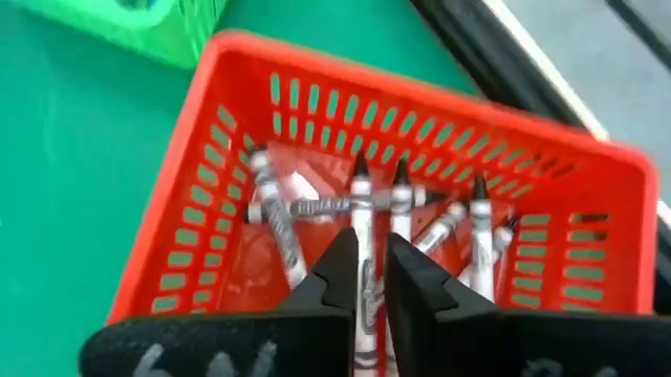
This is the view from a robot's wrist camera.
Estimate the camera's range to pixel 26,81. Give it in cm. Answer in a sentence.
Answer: The depth at pixel 26,81 is 14.5 cm.
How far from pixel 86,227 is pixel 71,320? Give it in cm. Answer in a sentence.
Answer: In the real scene, pixel 71,320 and pixel 86,227 are separated by 3.6 cm, point to point.
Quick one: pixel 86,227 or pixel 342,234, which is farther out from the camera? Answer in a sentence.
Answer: Given pixel 342,234 and pixel 86,227, the farther one from the lens is pixel 86,227.
